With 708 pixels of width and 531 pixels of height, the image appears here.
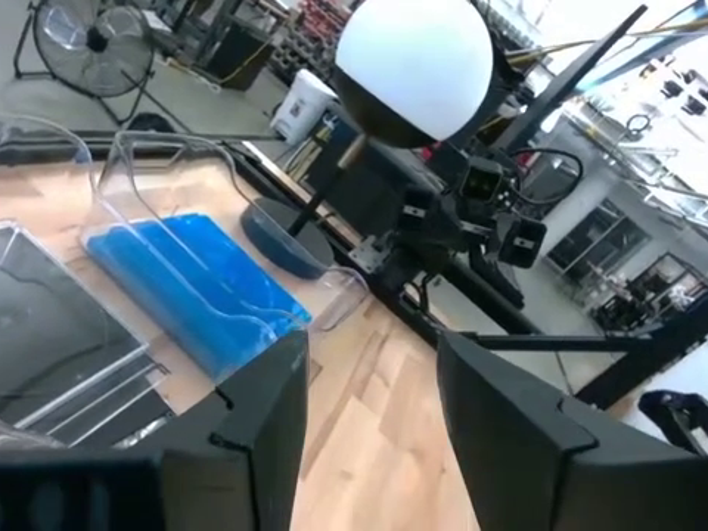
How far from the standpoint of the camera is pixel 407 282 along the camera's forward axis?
76.1 cm

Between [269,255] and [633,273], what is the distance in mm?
4223

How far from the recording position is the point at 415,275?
2.507 feet

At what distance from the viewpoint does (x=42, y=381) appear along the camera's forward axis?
28.7 cm

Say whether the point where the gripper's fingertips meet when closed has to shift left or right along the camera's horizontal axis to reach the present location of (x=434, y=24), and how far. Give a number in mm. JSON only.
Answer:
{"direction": "right", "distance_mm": 85}

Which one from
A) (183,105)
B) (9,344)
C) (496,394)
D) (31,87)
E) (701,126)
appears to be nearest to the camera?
(496,394)

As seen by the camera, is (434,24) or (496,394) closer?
(496,394)

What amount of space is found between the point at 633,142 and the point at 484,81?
13.734 feet

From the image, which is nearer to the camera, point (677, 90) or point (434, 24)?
point (434, 24)

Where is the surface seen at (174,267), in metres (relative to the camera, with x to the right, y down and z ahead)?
(-0.155, 0.002, 0.406)

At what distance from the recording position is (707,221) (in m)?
3.873

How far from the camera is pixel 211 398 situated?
7.1cm

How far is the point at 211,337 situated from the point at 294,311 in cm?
10.2

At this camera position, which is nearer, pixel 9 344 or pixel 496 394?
pixel 496 394

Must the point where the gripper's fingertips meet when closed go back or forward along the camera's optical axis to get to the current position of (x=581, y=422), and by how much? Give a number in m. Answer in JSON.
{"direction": "back", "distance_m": 0.043}

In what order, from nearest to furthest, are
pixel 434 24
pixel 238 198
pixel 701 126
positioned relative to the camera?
pixel 434 24 → pixel 238 198 → pixel 701 126

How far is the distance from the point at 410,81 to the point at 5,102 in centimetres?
223.0

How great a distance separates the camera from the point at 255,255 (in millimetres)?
596

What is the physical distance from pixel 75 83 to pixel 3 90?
36.2cm

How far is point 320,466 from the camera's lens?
39.6cm

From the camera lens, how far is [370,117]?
1.904ft

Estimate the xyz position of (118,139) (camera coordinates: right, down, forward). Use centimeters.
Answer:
(-26.0, -13.9, 51.4)

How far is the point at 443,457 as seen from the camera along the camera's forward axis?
52.1cm

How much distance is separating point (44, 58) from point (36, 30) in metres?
0.126

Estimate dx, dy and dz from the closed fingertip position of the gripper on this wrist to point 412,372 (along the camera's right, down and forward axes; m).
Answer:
(0.070, 0.120, 0.517)

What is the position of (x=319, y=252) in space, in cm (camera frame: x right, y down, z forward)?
(-5.0, -1.7, 67.4)

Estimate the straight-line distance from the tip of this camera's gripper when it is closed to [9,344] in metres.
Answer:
0.293
